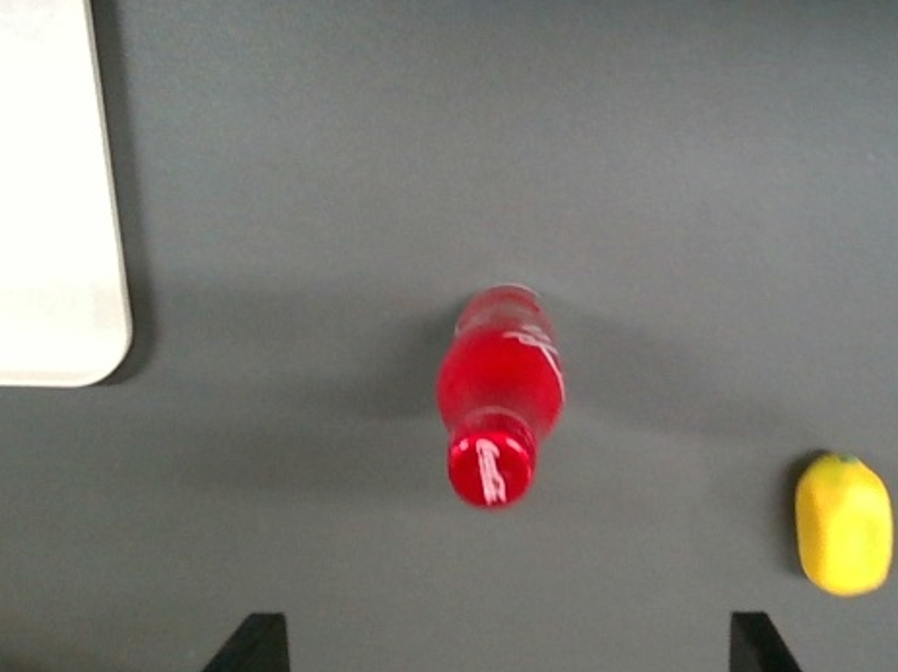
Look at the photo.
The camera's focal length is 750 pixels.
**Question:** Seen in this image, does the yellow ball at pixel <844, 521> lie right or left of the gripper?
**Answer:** Right.

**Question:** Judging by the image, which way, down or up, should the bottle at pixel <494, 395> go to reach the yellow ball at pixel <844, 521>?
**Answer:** Down.

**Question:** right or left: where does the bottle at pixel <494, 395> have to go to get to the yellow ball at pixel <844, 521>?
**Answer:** Right.

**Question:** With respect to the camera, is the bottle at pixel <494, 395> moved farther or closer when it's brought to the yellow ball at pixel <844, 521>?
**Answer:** Farther.

